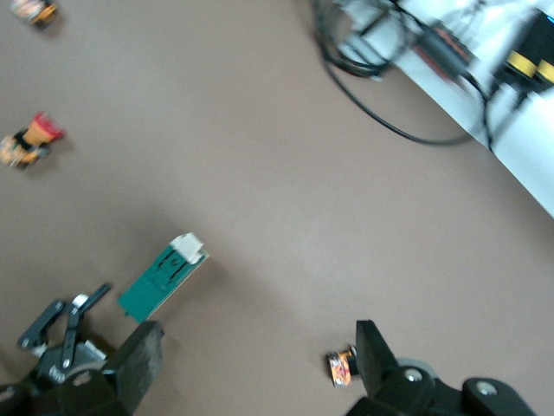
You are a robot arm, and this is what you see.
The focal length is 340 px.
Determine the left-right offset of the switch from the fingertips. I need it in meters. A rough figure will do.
0.13 meters to the left.
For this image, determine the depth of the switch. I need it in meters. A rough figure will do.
0.42 meters.
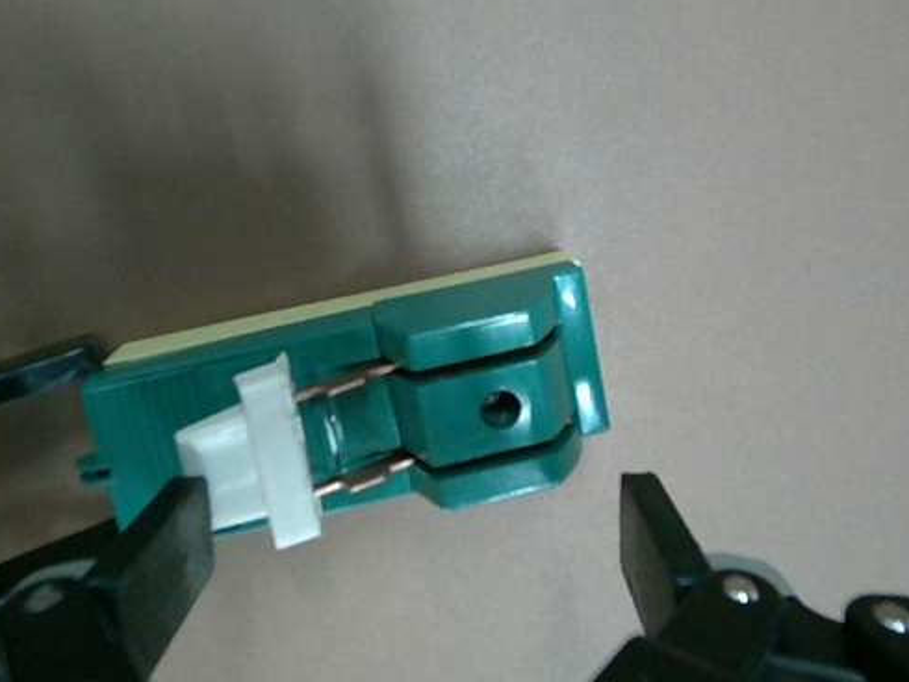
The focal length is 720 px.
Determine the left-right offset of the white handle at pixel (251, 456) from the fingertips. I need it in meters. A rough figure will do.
0.03 meters to the left.
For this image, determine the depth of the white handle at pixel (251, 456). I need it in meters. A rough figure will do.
0.15 meters.
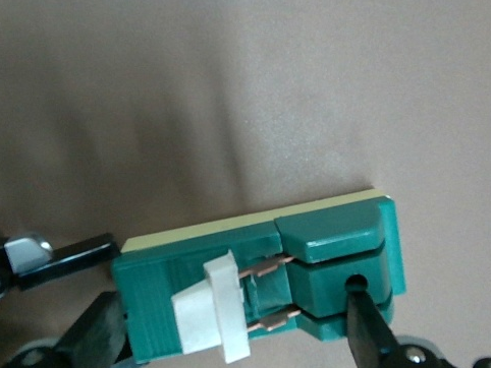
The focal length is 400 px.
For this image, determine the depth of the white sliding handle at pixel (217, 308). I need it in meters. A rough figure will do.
0.14 meters.
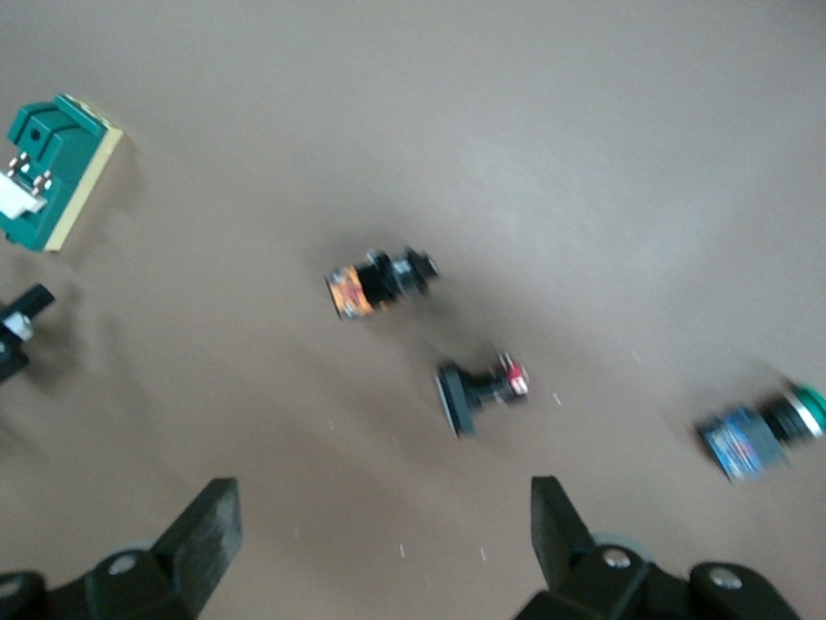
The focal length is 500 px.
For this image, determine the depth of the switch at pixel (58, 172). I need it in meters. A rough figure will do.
0.38 meters.
